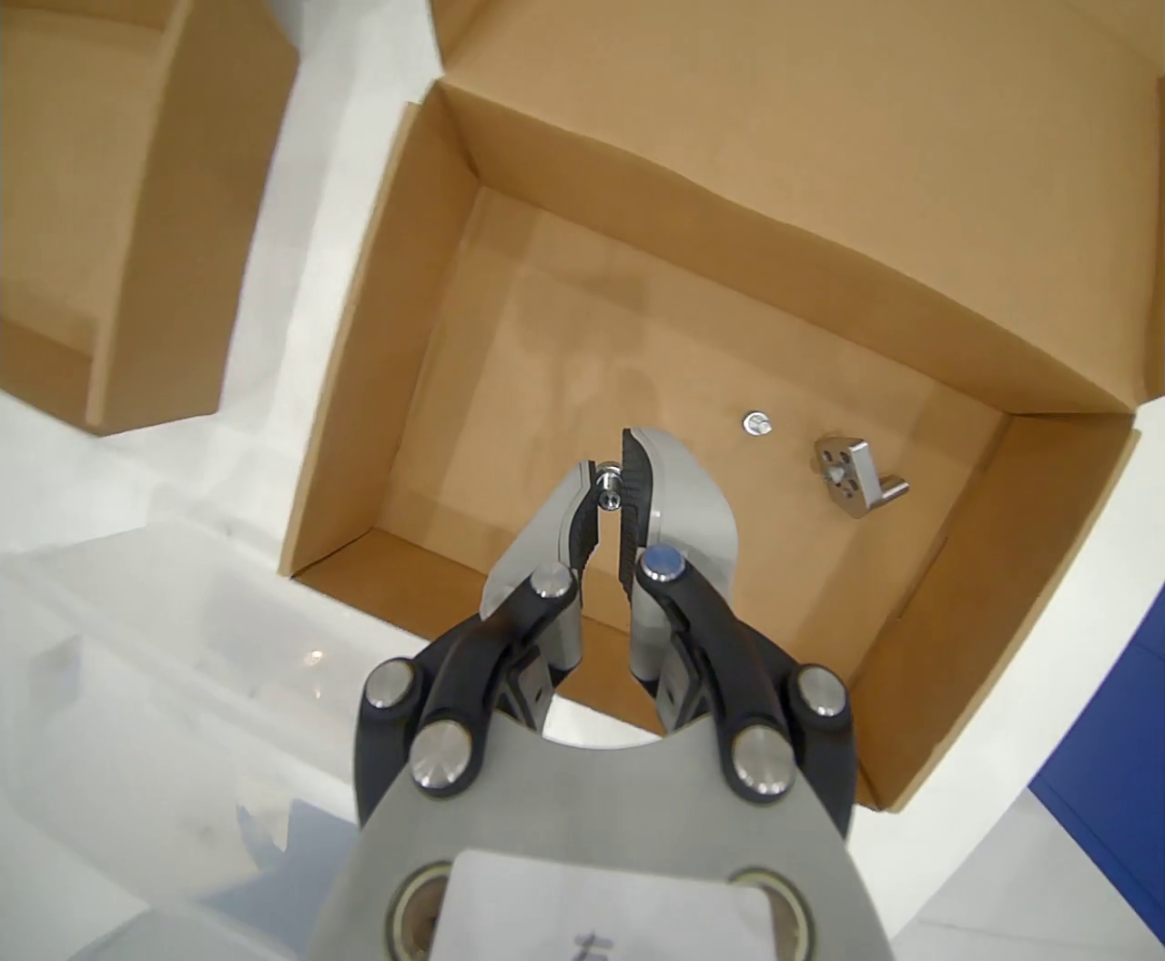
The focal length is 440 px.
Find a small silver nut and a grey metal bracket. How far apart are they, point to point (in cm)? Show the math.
Small silver nut: pixel (756, 425), depth ≈ 23.2 cm
Grey metal bracket: pixel (856, 475), depth ≈ 21.2 cm
Difference in the image plane ≈ 4.9 cm
Depth difference = 23.2 − 21.2 = 2.0 cm
Straight-line distance = √(difference in the image plane² + depth difference²) = √(4.9² + 2.0²) = 5.3 cm
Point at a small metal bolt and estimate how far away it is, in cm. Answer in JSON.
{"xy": [607, 489], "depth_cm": 12.5}
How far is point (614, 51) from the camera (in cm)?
15.4
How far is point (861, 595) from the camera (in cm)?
24.9
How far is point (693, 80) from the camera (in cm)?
15.5
